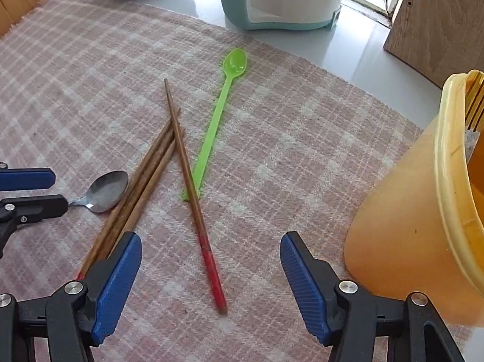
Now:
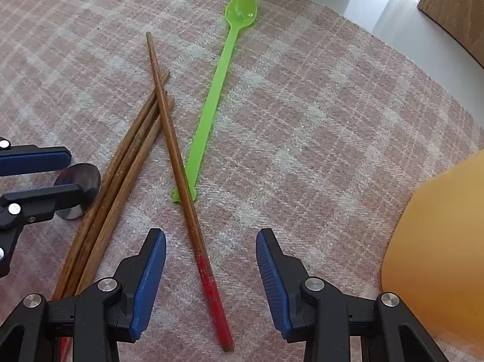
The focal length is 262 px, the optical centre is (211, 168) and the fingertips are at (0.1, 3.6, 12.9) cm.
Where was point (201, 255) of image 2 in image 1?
[203, 237]
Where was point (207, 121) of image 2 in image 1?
[208, 144]
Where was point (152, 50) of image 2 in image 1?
[168, 92]
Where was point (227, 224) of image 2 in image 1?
[222, 215]
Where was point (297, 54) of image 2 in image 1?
[275, 96]
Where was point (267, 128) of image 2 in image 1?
[252, 149]
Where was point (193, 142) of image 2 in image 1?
[198, 159]
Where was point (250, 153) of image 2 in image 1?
[238, 166]
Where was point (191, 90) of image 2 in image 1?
[197, 123]
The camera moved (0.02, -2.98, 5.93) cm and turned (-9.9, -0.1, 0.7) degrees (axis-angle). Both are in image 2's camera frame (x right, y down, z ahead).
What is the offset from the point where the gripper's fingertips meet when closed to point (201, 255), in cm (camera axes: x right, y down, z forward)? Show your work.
Match in image 1: (203, 237)
Lens distortion: small
With the camera's turn undone = (203, 237) rotated by (9.9, 0.1, -0.7) degrees = (204, 190)
Shift in y = 190 - 255 = -65 px
Pixels from centre = 190 - 168 = 22 px
Depth = (focal length · move down - pixels from centre · move ahead) / shift = (262 · (-2.98) - 22 · 5.93) / (-65) = (-780.76 - 130.46) / (-65) = -911.22 / (-65) = 14.0 cm
Right of the camera ≈ -0.6 cm
Down from the camera ≈ 4.8 cm
Offset = (right, down, depth) - fingertips = (-0.6, 4.8, 14.0) - (0.1, 3.6, 12.9) = (-0.7, 1.2, 1.1) cm
Between the fingers? maybe
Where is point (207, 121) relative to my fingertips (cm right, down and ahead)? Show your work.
Match in image 1: (208, 144)
Lens distortion: small
With the camera's turn undone = (208, 144) rotated by (9.9, 0.1, -0.7) degrees = (208, 97)
Shift in y = 97 - 121 = -24 px
Pixels from centre = 97 - 168 = -71 px
Depth = (focal length · move down - pixels from centre · move ahead) / shift = (262 · (-2.98) - (-71) · 5.93) / (-24) = (-780.76 - (-421.03)) / (-24) = -359.73 / (-24) = 15.0 cm
Right of the camera = (x - centre x) · depth / focal length = (207 - 211) · 15.0 / 262 = -0.2 cm
Down from the camera = (y - centre y) · depth / focal length = (121 - 168) · 15.0 / 262 = -2.7 cm
Offset = (right, down, depth) - fingertips = (-0.2, -2.7, 15.0) - (0.1, 3.6, 12.9) = (-0.3, -6.3, 2.1) cm
Between the fingers? no
